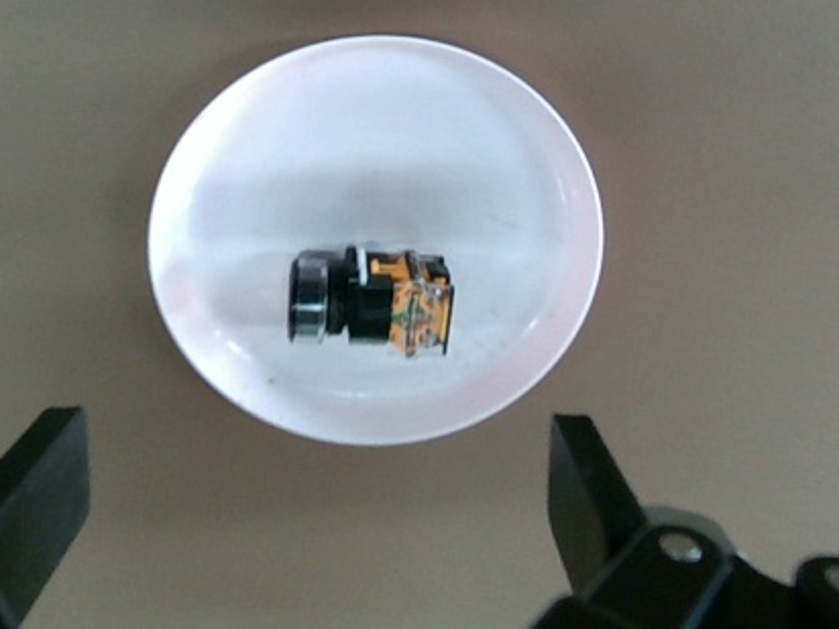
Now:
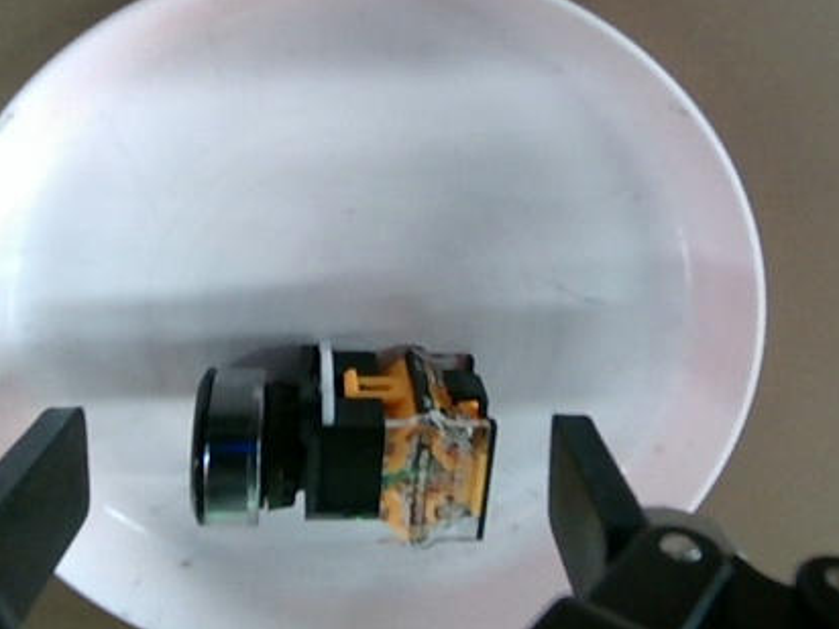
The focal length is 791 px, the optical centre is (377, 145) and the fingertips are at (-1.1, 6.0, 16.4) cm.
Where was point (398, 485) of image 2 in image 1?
[399, 321]
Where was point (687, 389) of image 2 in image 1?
[565, 279]
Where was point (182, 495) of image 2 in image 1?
[276, 334]
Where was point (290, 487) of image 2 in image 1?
[340, 320]
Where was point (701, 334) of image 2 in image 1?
[572, 247]
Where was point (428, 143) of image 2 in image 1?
[418, 136]
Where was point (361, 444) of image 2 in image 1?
[381, 297]
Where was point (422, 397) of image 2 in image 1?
[414, 275]
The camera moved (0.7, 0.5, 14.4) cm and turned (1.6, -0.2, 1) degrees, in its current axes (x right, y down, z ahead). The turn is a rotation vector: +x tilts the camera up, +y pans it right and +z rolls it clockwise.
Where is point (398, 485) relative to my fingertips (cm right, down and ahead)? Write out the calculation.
Match in image 1: (399, 321)
Lens distortion: small
With the camera's turn undone = (399, 321) rotated by (-1.6, 0.2, -1) degrees = (405, 344)
Shift in y = 344 − 485 = -141 px
Pixels from centre = 344 − 145 = 199 px
Depth = (focal length × move down − pixels from centre × move ahead) / shift = (791 × 0.5 − 199 × 14.4) / (-141) = (395.5 − 2865.6) / (-141) = -2470.1 / (-141) = 17.5 cm
Right of the camera = (x − centre x) × depth / focal length = (398 − 377) × 17.5 / 791 = 0.5 cm
Down from the camera = (y − centre y) × depth / focal length = (485 − 145) × 17.5 / 791 = 7.5 cm
Offset = (right, down, depth) − fingertips = (0.5, 7.5, 17.5) − (-1.1, 6.0, 16.4) = (1.6, 1.5, 1.1) cm
Between the fingers? maybe
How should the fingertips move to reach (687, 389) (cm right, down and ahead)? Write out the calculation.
Match in image 1: (565, 279)
Lens distortion: small
With the camera's turn undone = (565, 279) rotated by (-1.6, 0.2, -1) degrees = (571, 299)
Shift in x = 571 − 687 = -116 px
Pixels from centre = 571 − 377 = 194 px
Depth = (focal length × move right − pixels from centre × move ahead) / shift = (791 × 0.7 − 194 × 14.4) / (-116) = (553.7 − 2793.6) / (-116) = -2239.9 / (-116) = 19.3 cm
Right of the camera = (x − centre x) × depth / focal length = (687 − 377) × 19.3 / 791 = 7.6 cm
Down from the camera = (y − centre y) × depth / focal length = (389 − 145) × 19.3 / 791 = 6.0 cm
Offset = (right, down, depth) − fingertips = (7.6, 6.0, 19.3) − (-1.1, 6.0, 16.4) = (8.7, 0.0, 2.9) cm
Between the fingers? no
